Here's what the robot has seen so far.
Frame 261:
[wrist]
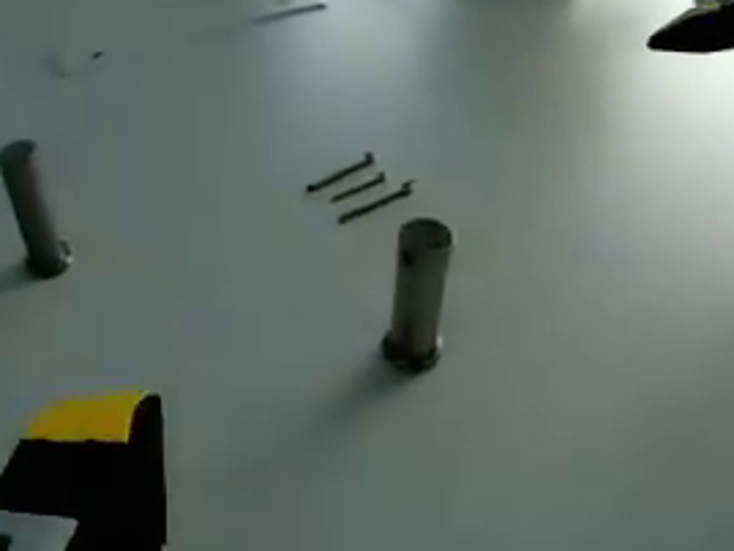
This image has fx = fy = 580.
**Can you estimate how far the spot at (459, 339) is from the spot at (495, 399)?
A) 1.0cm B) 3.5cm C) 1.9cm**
B

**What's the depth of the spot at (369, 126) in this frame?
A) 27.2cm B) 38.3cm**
B

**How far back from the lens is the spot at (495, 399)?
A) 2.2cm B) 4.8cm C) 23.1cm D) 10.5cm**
C

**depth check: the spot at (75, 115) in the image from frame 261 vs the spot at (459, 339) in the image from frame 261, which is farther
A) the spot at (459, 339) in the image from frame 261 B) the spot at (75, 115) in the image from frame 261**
B

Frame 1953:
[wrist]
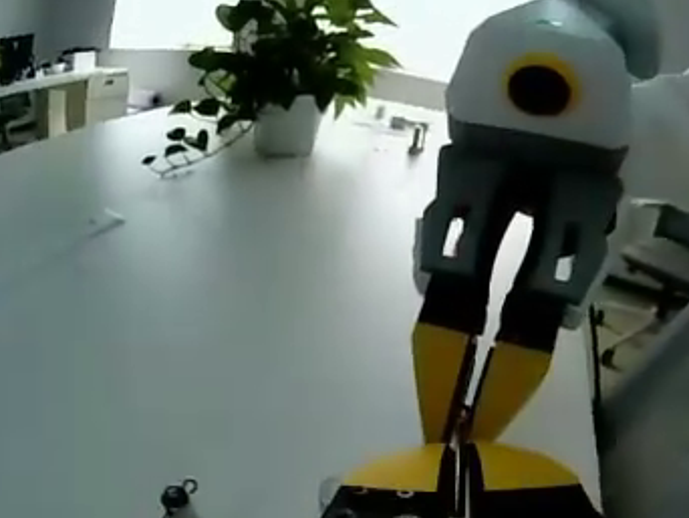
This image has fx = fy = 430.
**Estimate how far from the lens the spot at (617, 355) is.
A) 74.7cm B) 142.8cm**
B

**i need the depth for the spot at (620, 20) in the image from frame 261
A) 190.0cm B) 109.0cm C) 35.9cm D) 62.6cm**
D

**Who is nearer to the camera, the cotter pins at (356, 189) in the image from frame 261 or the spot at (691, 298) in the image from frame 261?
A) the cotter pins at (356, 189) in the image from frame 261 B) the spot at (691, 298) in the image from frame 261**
B

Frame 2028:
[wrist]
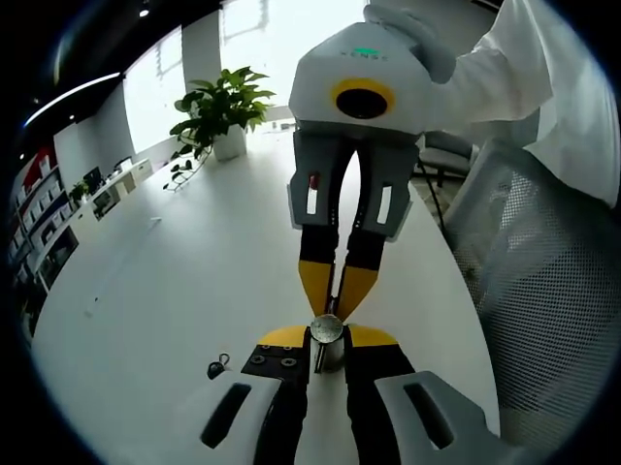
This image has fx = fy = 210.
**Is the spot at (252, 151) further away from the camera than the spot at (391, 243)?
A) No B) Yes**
B

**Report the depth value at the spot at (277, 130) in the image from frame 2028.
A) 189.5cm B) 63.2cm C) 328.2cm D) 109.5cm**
D

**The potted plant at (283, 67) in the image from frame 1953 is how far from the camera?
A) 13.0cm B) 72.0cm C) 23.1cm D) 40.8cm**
B

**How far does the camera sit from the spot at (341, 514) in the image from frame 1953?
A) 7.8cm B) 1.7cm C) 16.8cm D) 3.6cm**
A

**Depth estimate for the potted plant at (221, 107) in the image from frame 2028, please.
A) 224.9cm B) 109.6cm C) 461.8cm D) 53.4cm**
D

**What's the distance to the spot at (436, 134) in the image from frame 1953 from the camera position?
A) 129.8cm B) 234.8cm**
A

